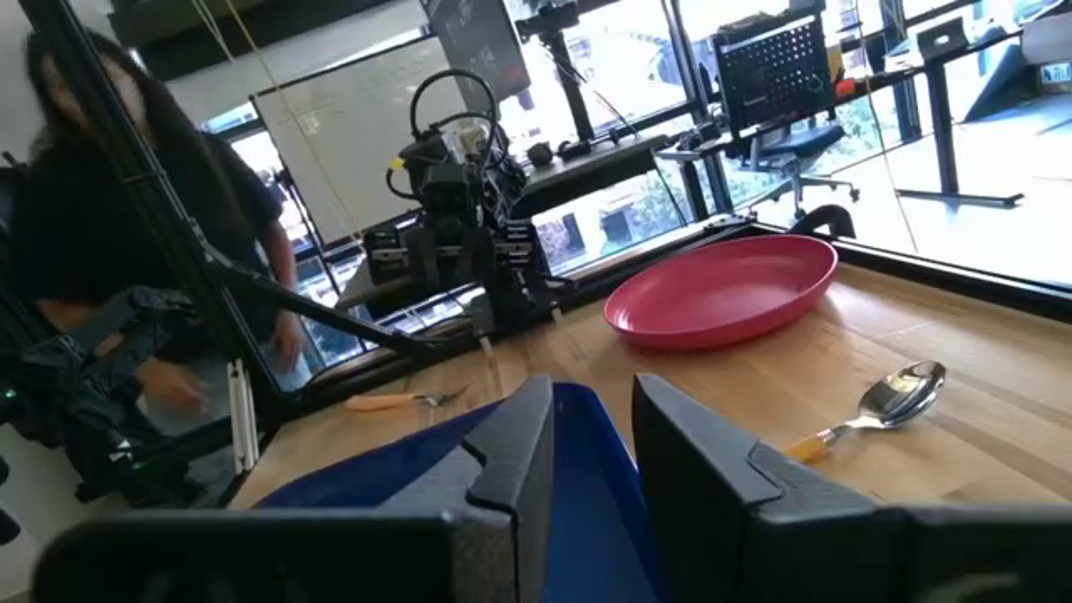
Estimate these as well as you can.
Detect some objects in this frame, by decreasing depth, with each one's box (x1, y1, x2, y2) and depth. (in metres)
standing desk: [657, 30, 1023, 208]; 3.026 m
whiteboard: [253, 37, 466, 245]; 2.852 m
laptop: [916, 17, 968, 64]; 2.533 m
black office chair: [712, 8, 859, 219]; 2.271 m
black monitor: [420, 0, 531, 112]; 1.238 m
red oval plate: [605, 234, 838, 350]; 0.647 m
metal spoon: [784, 362, 946, 462]; 0.351 m
blue plastic tray: [256, 384, 665, 603]; 0.340 m

